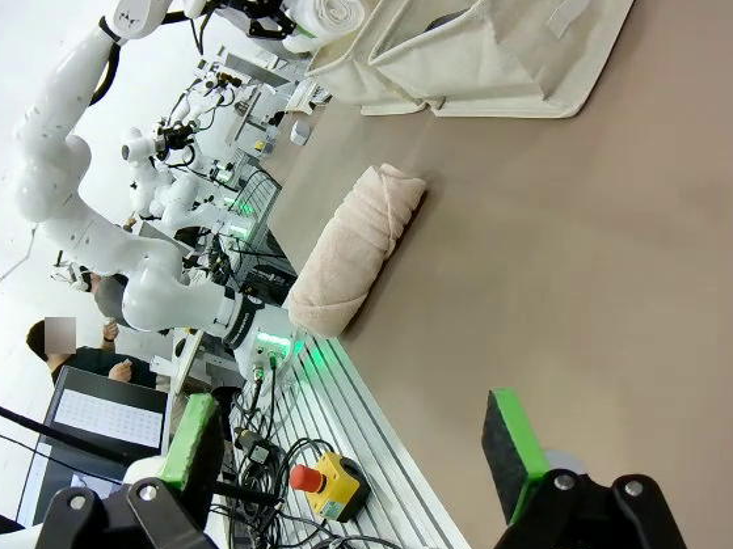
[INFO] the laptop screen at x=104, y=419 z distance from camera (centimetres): 111.6
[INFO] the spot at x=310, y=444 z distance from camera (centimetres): 81.6
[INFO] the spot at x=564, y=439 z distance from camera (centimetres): 27.3
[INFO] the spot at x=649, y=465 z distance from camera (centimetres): 21.6
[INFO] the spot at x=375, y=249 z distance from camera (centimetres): 54.0
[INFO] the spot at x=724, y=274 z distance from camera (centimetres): 22.1
